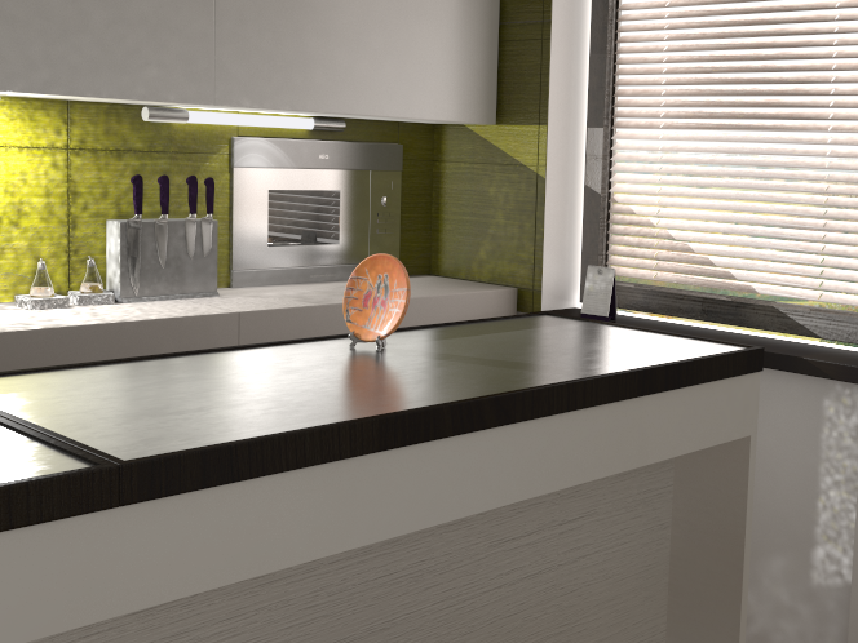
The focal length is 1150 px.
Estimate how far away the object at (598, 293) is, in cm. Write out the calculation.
Edges: (598, 265), (598, 318)
True size ~ 16.7 cm
Size in the image = 318 - 265 = 53 px
Distance = focal length * true size / size in the image = 1150 * 16.7 / 53 = 362.4 cm
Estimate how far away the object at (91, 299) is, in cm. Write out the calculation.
Edges: (67, 298), (115, 298)
True size ~ 12.8 cm
Size in the image = 115 - 67 = 48 px
Distance = focal length * true size / size in the image = 1150 * 12.8 / 48 = 306.7 cm
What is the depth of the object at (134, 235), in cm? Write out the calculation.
Edges: (137, 174), (134, 296)
True size ~ 33.5 cm
Size in the image = sqrt((137 - 134)**2 + (296 - 174)**2) = 122 px
Distance = focal length * true size / size in the image = 1150 * 33.5 / 122 = 315.8 cm
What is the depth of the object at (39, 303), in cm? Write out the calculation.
Edges: (15, 302), (69, 302)
True size ~ 14.3 cm
Size in the image = 69 - 15 = 54 px
Distance = focal length * true size / size in the image = 1150 * 14.3 / 54 = 304.5 cm
